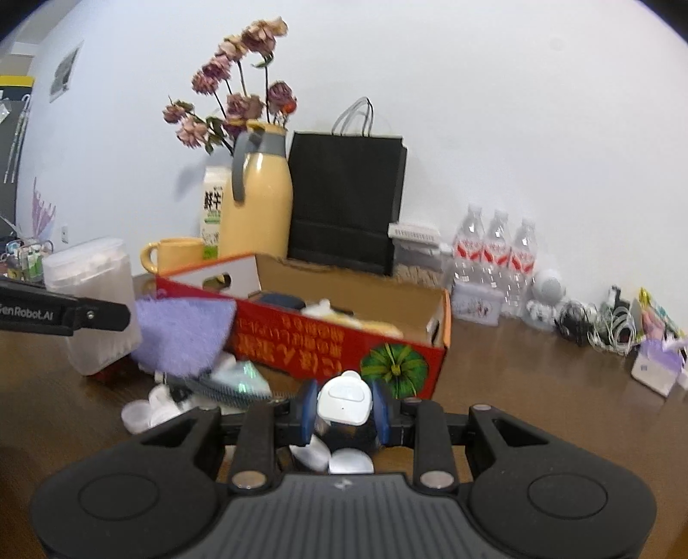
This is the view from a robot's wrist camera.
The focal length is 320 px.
Can you tell me whether the open red cardboard box near (x=335, y=339) or the jar near (x=106, y=279) is closer to the camera?
the jar
Report the depth value at the purple cloth near (x=182, y=334). A rough figure will do.
27 centimetres
Find the depth of pixel (x=354, y=136). A rough figure will do.
59 centimetres
whats closer to the camera pixel (x=242, y=92) or the small white earbud case near (x=344, y=397)
the small white earbud case near (x=344, y=397)
i need the depth for pixel (x=314, y=95)
A rough figure will do.
68 centimetres
I'd like the distance from the camera to pixel (x=277, y=167). A rough figure will do.
54 centimetres
Pixel (x=262, y=253) is how far from the camera? A rough figure will do.
56 centimetres
What is the depth value of pixel (x=238, y=114)? A rough figure will do.
54 centimetres
